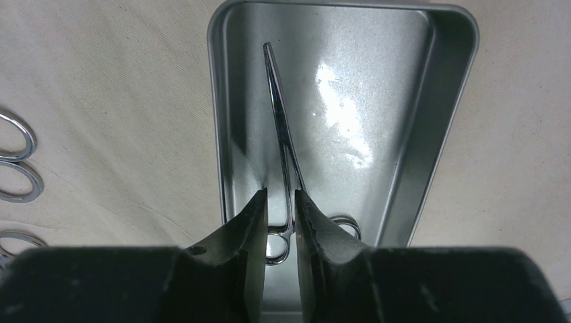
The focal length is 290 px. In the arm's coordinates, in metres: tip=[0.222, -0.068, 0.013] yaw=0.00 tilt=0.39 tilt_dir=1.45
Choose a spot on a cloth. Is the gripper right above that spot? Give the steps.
Cloth: at (106, 77)
Going straight down, the gripper lands at: (280, 189)
Offset right in the image ≈ -0.073 m
Offset up in the image ≈ 0.060 m
Image right, in the arm's axes = (cos(yaw), sin(yaw)) = (cos(0.00), sin(0.00)) = (1.000, 0.000)
Image up, in the arm's axes = (-sin(yaw), cos(yaw)) = (0.000, 1.000)
Move = offset right × image right + offset up × image up = -0.073 × (1.000, 0.000) + 0.060 × (0.000, 1.000) = (-0.073, 0.060) m
New position = tip + move = (0.222, -0.068) + (-0.073, 0.060) = (0.149, -0.008) m
Length of the move = √((-0.073)² + 0.060²) = 0.094 m
Lined up (within 0.02 m)? 0.094 ≥ 0.02, so no
